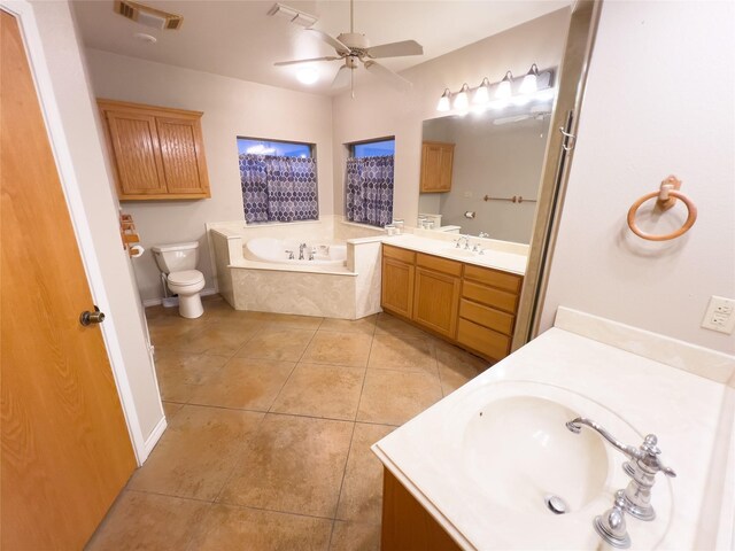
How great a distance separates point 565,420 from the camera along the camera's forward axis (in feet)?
3.03

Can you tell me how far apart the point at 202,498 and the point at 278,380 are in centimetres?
90

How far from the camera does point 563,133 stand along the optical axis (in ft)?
4.11

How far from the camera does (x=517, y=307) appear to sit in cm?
214

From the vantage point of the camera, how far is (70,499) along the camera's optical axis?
1.14 meters

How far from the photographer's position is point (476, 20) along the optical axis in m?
2.29

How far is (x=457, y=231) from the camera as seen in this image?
3.11 metres

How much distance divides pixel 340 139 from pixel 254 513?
436 centimetres

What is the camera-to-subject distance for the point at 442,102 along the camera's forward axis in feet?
9.46

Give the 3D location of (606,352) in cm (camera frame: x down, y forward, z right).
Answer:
(31, 117, 96)

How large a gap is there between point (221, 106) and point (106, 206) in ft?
9.33

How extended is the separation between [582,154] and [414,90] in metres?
2.60

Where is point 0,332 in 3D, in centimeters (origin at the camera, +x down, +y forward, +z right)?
(17, 89, -111)

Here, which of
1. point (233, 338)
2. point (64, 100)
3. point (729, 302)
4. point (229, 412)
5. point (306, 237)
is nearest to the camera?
point (729, 302)

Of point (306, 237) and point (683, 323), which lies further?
point (306, 237)

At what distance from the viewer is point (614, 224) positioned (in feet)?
3.70

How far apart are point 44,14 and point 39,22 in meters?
0.04

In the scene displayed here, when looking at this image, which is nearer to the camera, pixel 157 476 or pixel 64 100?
pixel 64 100

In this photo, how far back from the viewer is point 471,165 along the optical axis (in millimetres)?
2893

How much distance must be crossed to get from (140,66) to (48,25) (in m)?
2.64

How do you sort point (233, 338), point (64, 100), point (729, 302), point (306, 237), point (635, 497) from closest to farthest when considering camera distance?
point (635, 497) < point (729, 302) < point (64, 100) < point (233, 338) < point (306, 237)

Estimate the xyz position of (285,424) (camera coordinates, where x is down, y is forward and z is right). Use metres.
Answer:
(0.96, 1.89, -0.53)

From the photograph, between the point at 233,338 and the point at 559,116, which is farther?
the point at 233,338
